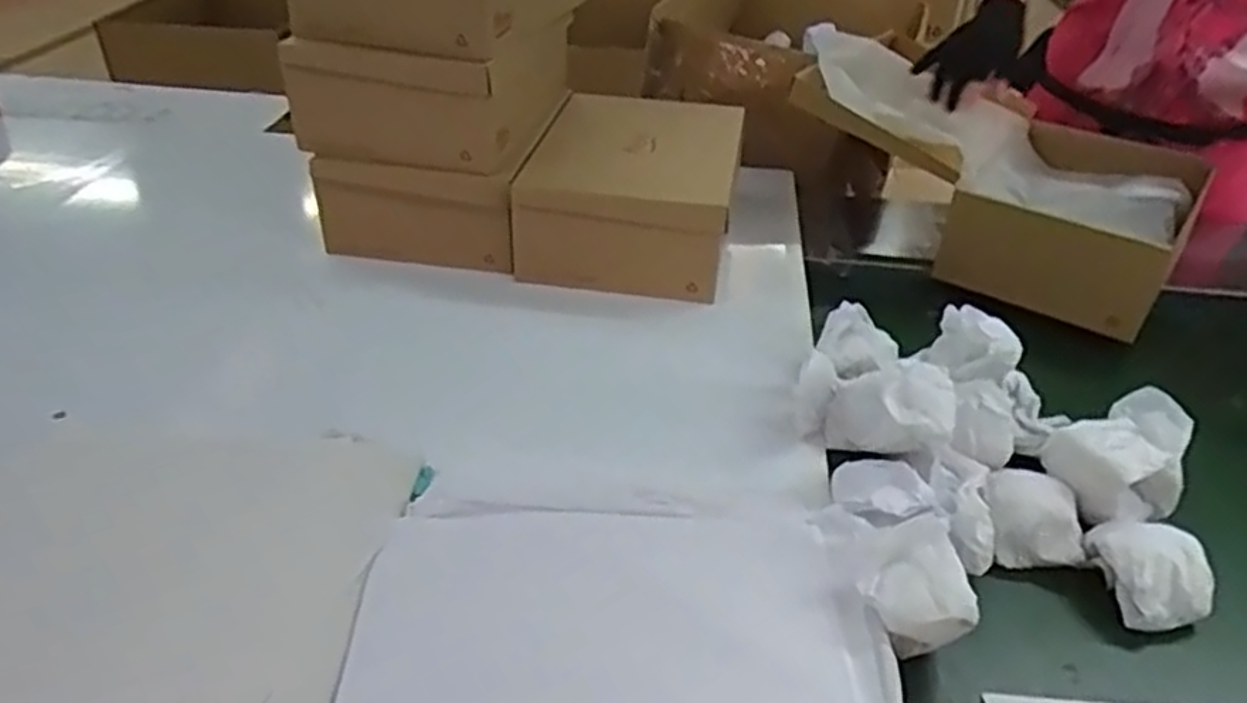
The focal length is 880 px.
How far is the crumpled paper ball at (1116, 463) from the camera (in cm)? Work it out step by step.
Endpoints: (1039, 452), (1185, 452)
Actual span ~ 13.7 cm
Apparent span = 1185 - 1039 = 146 px
Distance from the camera = focal length * actual span / apparent span = 880 * 13.7 / 146 = 82.6 cm
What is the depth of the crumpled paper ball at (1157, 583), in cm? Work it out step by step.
Endpoints: (1093, 562), (1210, 563)
Actual span ~ 9.9 cm
Apparent span = sqrt((1210 - 1093)**2 + (563 - 562)**2) = 117 px
Distance from the camera = focal length * actual span / apparent span = 880 * 9.9 / 117 = 74.5 cm
